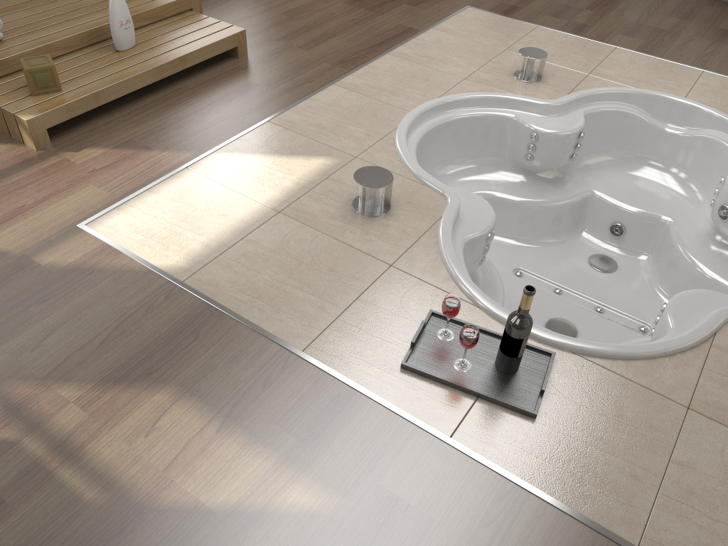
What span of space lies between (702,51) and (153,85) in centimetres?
316

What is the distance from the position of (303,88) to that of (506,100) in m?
1.02

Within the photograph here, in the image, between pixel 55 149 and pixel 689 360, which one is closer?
pixel 689 360

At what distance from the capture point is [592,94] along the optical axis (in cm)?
324

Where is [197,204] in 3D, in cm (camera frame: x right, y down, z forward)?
(-63, -26, 238)

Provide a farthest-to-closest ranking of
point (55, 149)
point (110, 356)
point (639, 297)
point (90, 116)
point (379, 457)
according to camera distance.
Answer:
point (639, 297)
point (90, 116)
point (55, 149)
point (110, 356)
point (379, 457)

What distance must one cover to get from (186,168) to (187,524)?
153 cm

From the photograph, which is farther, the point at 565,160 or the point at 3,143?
the point at 565,160

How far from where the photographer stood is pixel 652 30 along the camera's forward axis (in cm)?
399

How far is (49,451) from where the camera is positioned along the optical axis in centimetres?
158

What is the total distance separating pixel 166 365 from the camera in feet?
5.91

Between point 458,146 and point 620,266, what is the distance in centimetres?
103

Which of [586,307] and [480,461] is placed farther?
[586,307]

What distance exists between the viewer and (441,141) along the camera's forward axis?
10.3 feet

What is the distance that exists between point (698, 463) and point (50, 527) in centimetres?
160

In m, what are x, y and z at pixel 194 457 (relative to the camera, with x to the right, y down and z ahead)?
(-0.43, 0.46, 1.59)

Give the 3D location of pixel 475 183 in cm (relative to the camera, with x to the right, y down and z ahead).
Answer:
(58, -47, 329)

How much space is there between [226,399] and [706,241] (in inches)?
95.4

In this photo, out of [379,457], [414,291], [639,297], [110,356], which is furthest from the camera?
[639,297]

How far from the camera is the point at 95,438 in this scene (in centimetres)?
162

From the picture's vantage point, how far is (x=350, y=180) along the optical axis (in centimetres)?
256

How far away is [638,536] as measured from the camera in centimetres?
149

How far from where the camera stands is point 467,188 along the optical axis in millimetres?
3256
